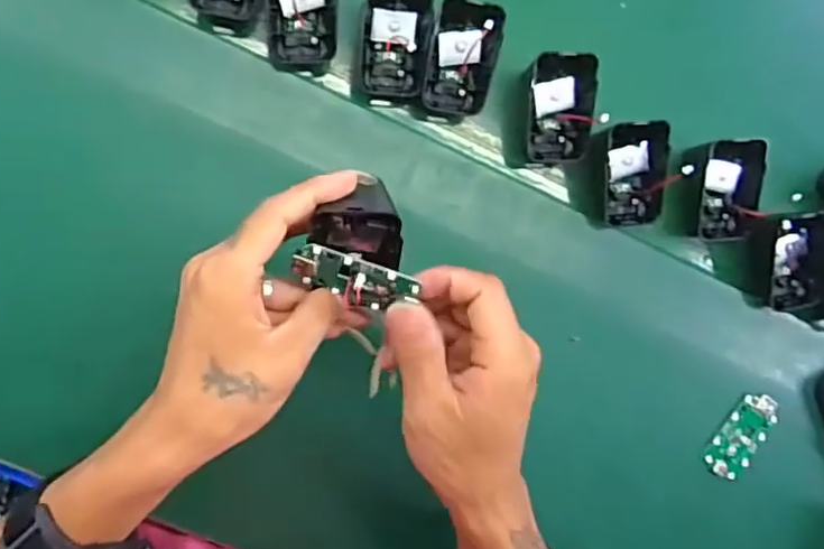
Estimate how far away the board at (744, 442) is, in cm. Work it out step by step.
Endpoints: (766, 394), (714, 475)
Physical size ≈ 6.9 cm
Size in pixels = sqrt((766 - 714)^2 + (475 - 394)^2) = 96 px
Focal length ≈ 670 px
Distance = focal length * physical size / size in pixels = 670 * 6.9 / 96 = 48.2 cm
